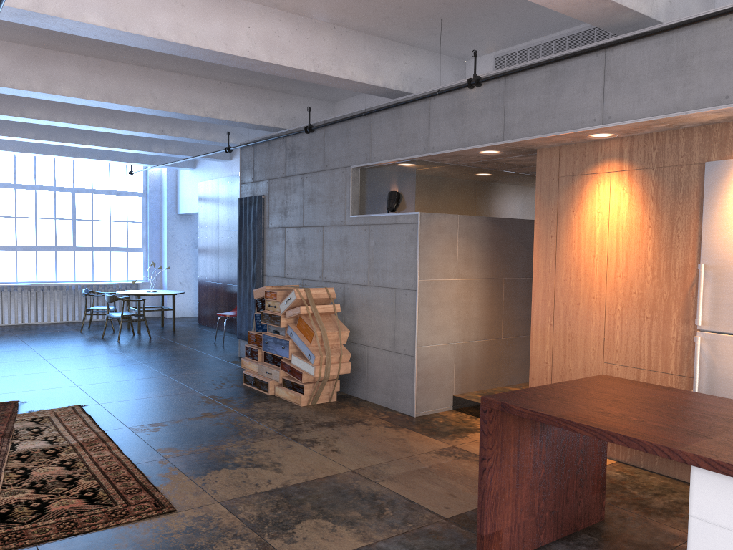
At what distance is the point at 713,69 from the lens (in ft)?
13.6

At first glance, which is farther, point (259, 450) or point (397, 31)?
point (397, 31)

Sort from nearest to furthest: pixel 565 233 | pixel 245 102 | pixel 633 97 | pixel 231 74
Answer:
pixel 633 97 → pixel 565 233 → pixel 231 74 → pixel 245 102

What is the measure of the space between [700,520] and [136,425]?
5185mm

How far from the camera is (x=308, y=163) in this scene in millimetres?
8253

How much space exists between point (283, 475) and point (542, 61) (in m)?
3.87

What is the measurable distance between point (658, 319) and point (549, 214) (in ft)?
4.59

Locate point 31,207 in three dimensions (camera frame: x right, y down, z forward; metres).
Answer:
(-7.88, -1.78, 13.81)

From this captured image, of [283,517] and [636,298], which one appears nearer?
[283,517]

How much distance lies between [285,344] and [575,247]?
3.47 meters

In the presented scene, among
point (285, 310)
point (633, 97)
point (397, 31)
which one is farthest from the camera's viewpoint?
point (285, 310)

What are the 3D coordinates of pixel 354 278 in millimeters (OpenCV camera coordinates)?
(-458, -117, 7481)

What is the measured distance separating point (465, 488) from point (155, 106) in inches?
243

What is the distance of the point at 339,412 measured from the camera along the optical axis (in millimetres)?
6802

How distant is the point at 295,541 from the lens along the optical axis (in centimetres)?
379

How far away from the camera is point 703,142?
4.70 m

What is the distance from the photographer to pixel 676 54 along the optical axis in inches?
171

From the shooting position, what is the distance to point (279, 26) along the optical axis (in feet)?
19.5

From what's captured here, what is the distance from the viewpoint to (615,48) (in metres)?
4.71

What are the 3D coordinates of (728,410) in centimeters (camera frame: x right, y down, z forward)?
(172, 63, 326)

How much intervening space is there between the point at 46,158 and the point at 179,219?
3056mm

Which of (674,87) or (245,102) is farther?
(245,102)

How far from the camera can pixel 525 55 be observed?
22.0 feet
